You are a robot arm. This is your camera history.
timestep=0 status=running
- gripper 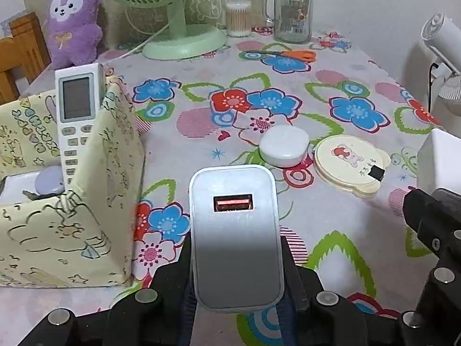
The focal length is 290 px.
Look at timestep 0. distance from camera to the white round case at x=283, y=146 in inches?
10.9 inches
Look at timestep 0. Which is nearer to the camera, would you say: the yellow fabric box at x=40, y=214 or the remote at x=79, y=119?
the yellow fabric box
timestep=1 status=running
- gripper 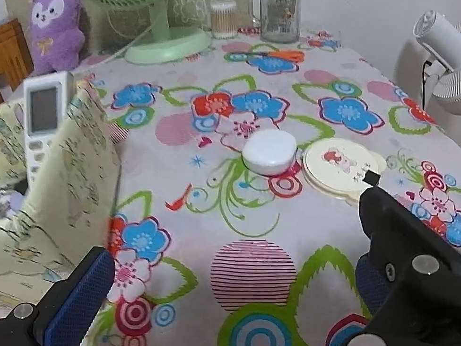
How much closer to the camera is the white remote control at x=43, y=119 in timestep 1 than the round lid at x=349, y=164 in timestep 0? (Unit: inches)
2.8 inches
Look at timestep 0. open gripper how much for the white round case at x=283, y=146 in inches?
1.9 inches
